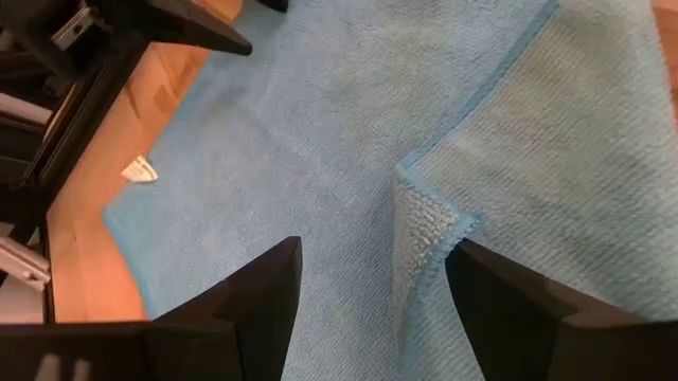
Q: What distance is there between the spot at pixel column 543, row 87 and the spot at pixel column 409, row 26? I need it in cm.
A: Straight line: 7.7 cm.
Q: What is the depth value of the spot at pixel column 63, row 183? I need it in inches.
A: Depth: 16.2 in.
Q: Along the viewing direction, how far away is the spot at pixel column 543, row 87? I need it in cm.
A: About 13.1 cm.
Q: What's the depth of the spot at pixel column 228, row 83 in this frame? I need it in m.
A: 0.260 m, roughly.
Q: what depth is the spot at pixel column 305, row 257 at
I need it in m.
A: The depth is 0.173 m.
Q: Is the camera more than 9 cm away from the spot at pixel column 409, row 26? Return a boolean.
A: True
